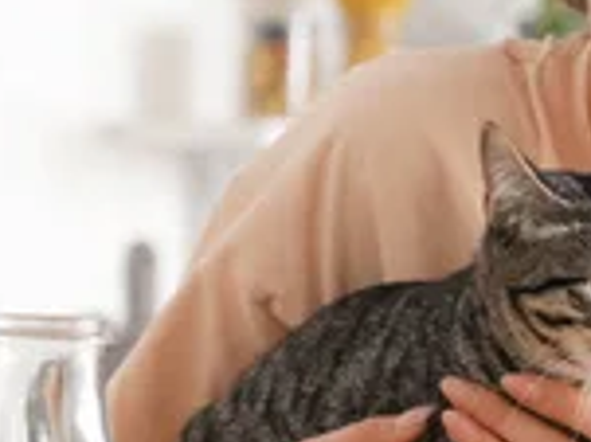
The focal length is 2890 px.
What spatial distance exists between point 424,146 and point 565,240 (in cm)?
27

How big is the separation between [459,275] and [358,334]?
0.06 meters

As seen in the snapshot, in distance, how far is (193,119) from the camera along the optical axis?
11.8 feet

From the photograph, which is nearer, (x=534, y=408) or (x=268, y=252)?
(x=534, y=408)

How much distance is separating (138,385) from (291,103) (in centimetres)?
195

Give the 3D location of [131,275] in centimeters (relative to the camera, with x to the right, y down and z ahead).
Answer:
(-20, 7, 356)

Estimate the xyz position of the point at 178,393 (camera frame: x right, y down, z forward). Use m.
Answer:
(-0.06, 0.10, 1.61)

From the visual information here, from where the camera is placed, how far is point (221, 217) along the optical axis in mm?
1700

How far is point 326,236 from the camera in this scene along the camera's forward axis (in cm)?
161

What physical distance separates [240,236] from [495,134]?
30 centimetres

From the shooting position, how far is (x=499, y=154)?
1.36 meters

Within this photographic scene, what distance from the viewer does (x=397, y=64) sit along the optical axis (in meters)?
1.68

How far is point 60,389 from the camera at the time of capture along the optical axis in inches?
42.0

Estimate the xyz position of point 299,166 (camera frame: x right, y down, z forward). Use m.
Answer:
(0.00, -0.03, 1.62)

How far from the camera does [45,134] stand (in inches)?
139

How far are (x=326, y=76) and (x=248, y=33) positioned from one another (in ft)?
0.37

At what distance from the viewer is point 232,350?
1611mm

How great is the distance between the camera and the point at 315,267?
5.33ft

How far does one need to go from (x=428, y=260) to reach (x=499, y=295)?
0.23m

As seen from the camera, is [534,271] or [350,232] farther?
[350,232]
